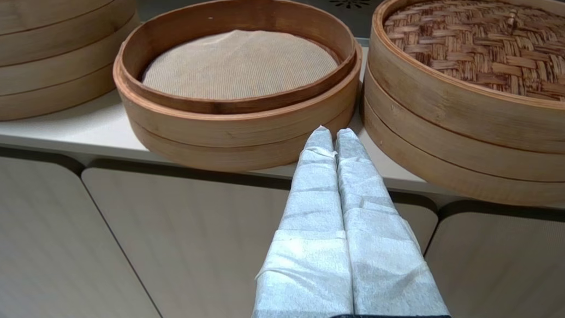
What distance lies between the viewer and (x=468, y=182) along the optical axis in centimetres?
30.8

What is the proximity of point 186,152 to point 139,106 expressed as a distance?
60 millimetres

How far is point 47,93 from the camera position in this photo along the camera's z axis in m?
0.428

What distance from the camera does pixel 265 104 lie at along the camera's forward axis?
318 mm

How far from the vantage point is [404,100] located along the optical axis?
1.008 ft

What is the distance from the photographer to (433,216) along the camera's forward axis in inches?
14.27

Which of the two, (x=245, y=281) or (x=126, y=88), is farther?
(x=245, y=281)

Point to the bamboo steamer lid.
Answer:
(515, 46)

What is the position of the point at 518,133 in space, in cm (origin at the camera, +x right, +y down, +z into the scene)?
(18.2, -2.0, 26.2)

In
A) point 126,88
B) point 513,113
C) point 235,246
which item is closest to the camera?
point 513,113

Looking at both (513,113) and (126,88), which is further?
(126,88)

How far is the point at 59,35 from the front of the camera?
0.400m

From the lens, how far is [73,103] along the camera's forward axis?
44.8 centimetres

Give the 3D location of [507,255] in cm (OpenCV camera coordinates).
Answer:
(25.5, 11.0, 38.6)

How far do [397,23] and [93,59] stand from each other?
35.5 centimetres

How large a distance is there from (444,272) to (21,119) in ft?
1.803

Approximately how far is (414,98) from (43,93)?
412 millimetres

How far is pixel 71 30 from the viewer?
40.4cm
